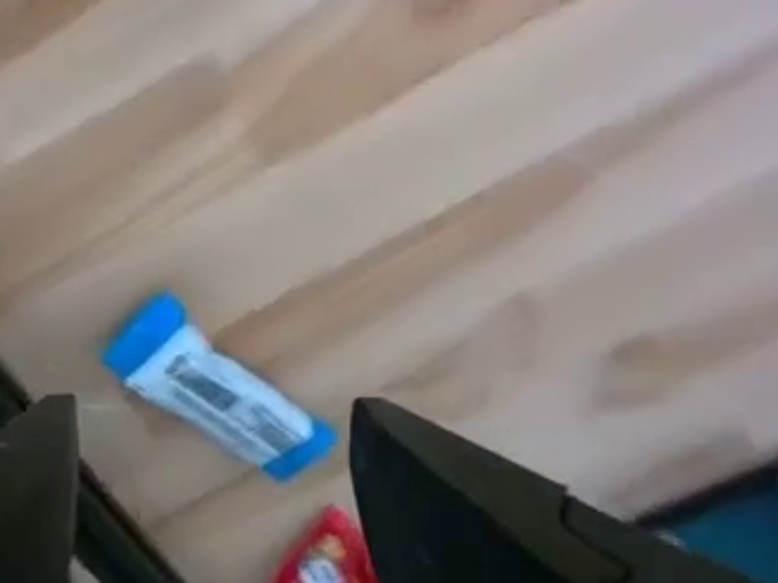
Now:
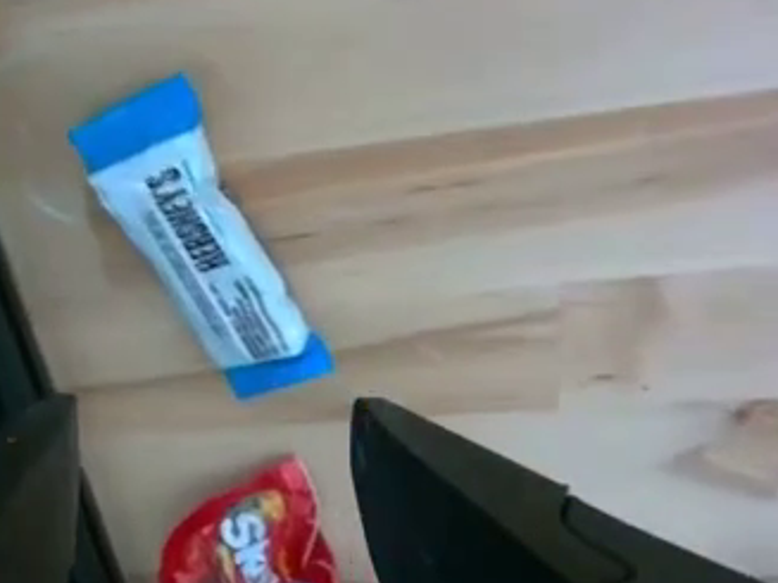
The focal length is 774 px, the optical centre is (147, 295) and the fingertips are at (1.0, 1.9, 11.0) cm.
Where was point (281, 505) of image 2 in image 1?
[339, 544]
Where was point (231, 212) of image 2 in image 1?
[229, 365]
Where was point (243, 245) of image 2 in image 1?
[245, 382]
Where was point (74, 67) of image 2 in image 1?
[85, 312]
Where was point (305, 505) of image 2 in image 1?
[355, 536]
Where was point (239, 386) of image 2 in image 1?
[276, 473]
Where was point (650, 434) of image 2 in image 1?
[564, 391]
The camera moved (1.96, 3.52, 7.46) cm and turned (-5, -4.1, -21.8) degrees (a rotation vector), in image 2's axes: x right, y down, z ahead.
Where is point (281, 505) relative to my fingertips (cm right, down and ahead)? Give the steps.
Same point in image 1: (339, 544)
Lens distortion: small, but there's too little parallax to triangulate reliably
Depth by eye ~ 25.5 cm
Right of the camera = (x - centre x) * depth / focal length = (281 - 147) * 25.5 / 774 = 4.4 cm
Down from the camera = (y - centre y) * depth / focal length = (505 - 295) * 25.5 / 774 = 6.9 cm
Offset = (right, down, depth) - fingertips = (4.4, 6.9, 25.5) - (1.0, 1.9, 11.0) = (3.4, 5.0, 14.5) cm
Between the fingers? no
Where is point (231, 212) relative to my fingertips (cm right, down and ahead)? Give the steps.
Same point in image 1: (229, 365)
Lens distortion: small
With the camera's turn undone = (229, 365) rotated by (5, 4.1, 21.8) degrees = (264, 335)
Shift in y = 335 - 212 = 123 px
Pixels from centre = 335 - 295 = 40 px
Depth = (focal length * move down - pixels from centre * move ahead) / shift = (774 * 3.52 - 40 * 7.46) / 123 = (2724.48 - 298.4) / 123 = 2426.08 / 123 = 19.7 cm
Right of the camera = (x - centre x) * depth / focal length = (231 - 147) * 19.7 / 774 = 2.1 cm
Down from the camera = (y - centre y) * depth / focal length = (212 - 295) * 19.7 / 774 = -2.1 cm
Offset = (right, down, depth) - fingertips = (2.1, -2.1, 19.7) - (1.0, 1.9, 11.0) = (1.1, -4.0, 8.7) cm
Between the fingers? no
